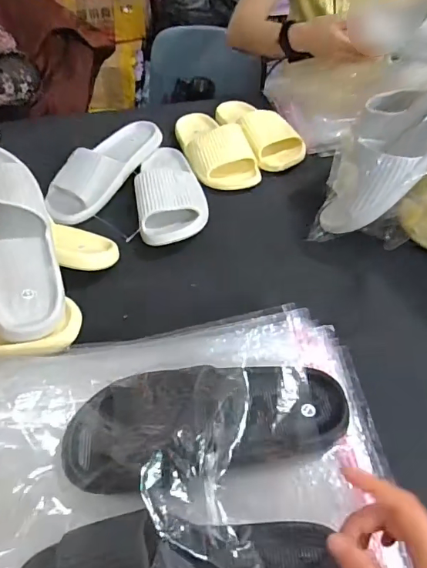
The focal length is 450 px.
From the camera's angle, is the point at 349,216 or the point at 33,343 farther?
the point at 349,216

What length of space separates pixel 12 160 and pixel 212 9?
1.924 metres

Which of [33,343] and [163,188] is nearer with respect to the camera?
[33,343]

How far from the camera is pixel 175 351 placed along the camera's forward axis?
48.4 cm

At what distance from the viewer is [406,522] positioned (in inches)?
11.50

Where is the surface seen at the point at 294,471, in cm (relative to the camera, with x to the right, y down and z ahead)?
(7.1, 16.5, 39.3)

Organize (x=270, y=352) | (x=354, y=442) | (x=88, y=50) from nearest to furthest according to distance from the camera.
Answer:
(x=354, y=442) → (x=270, y=352) → (x=88, y=50)

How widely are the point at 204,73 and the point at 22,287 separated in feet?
3.829

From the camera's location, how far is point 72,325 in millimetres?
536

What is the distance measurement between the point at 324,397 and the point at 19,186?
0.440 meters

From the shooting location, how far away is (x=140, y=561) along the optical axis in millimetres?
309

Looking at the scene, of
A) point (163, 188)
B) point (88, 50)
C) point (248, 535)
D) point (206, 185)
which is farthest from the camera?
point (88, 50)

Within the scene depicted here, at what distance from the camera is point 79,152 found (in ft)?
2.438

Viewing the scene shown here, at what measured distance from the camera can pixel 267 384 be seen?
0.427 metres

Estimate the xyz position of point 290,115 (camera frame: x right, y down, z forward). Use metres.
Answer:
(0.152, -0.331, 0.878)

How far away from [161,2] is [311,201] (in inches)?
80.73

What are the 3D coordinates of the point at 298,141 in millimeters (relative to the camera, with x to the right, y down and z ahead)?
(154, -258, 807)

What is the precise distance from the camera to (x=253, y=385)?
0.425 metres

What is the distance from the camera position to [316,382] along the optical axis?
0.448 meters

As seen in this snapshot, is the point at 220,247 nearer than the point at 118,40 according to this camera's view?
Yes

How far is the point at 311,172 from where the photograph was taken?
78.2cm

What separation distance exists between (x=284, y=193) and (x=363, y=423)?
427 mm

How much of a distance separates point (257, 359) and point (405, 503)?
0.206 meters
